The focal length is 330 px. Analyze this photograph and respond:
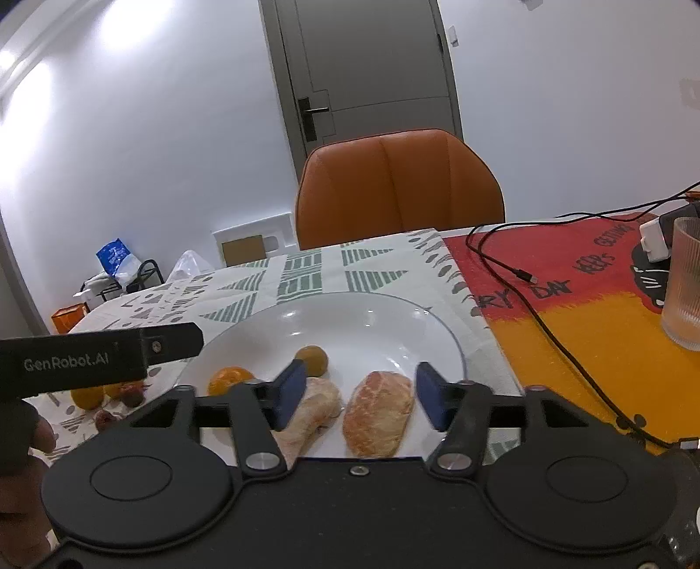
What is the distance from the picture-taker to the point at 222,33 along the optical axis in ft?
3.90

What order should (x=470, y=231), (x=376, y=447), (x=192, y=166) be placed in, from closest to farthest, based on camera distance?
1. (x=376, y=447)
2. (x=470, y=231)
3. (x=192, y=166)

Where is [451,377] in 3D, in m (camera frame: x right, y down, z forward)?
(0.054, 0.052, 0.181)

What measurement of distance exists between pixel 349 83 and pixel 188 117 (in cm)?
86.1

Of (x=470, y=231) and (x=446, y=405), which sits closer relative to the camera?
(x=446, y=405)

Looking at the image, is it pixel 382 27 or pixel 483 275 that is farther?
pixel 382 27

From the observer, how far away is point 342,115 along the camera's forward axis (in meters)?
1.45

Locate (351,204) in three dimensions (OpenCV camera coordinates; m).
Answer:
(-0.018, -0.185, 0.705)

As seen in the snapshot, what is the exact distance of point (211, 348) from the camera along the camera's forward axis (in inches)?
9.83

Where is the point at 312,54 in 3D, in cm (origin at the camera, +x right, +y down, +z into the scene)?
(-23.3, -115.6, 129.6)

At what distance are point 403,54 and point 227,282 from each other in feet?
4.91

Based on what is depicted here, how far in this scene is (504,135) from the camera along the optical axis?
109.7 cm

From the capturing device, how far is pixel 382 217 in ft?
2.42

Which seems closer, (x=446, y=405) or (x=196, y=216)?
(x=446, y=405)

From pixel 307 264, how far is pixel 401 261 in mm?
139

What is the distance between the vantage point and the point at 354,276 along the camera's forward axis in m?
0.39

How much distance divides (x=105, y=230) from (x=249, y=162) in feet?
3.60

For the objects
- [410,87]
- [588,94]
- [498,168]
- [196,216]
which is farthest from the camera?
[196,216]

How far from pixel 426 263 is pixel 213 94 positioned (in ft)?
5.26

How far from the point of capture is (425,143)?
71.6 centimetres

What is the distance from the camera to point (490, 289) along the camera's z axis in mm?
327

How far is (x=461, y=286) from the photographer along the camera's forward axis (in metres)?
0.29

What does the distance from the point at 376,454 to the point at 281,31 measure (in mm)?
1783
